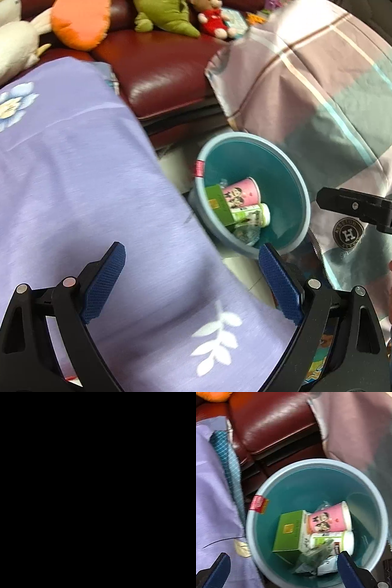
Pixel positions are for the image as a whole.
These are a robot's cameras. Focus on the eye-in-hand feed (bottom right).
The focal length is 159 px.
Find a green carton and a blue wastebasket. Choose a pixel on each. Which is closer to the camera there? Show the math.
Green carton: at (289, 532), depth ≈ 32.6 cm
Blue wastebasket: at (376, 506), depth ≈ 22.6 cm
Depths: 22.6 < 32.6
Closer: blue wastebasket
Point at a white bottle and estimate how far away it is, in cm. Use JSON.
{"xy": [336, 539], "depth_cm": 29.9}
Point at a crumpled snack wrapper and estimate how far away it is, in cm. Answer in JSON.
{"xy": [316, 558], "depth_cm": 30.1}
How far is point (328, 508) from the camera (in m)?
0.344
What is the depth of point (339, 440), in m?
0.271
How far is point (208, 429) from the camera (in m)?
0.365
